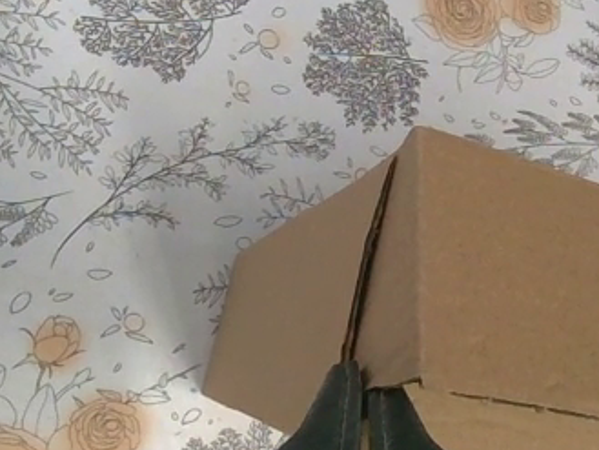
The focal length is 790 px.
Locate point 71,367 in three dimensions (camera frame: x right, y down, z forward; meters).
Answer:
(-0.087, 0.056, 0.311)

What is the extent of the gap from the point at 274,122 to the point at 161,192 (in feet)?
0.189

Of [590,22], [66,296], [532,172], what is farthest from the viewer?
[590,22]

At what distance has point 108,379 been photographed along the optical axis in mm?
313

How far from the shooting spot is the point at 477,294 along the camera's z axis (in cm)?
13.5

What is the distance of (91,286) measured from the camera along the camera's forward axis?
0.317 metres

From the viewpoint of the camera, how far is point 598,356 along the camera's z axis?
0.136 m

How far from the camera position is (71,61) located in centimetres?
33.1

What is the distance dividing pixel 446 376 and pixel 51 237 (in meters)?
0.229

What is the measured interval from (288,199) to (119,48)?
0.092 m

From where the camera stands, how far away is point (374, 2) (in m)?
0.369

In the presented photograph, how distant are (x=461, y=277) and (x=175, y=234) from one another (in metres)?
0.209

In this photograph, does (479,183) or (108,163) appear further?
(108,163)

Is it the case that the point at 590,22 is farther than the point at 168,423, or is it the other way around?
the point at 590,22

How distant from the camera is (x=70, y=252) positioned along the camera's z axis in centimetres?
31.8

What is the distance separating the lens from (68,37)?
332mm

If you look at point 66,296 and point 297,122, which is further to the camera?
point 297,122

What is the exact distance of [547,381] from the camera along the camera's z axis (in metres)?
0.129

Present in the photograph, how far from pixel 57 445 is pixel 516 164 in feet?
0.732

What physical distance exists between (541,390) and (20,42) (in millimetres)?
268

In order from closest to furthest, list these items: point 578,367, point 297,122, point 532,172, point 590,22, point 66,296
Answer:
point 578,367
point 532,172
point 66,296
point 297,122
point 590,22

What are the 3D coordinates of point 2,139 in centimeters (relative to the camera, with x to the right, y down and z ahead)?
(-11.4, -3.2, 31.9)

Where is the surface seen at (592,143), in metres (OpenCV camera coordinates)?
(0.149, -0.042, 0.388)
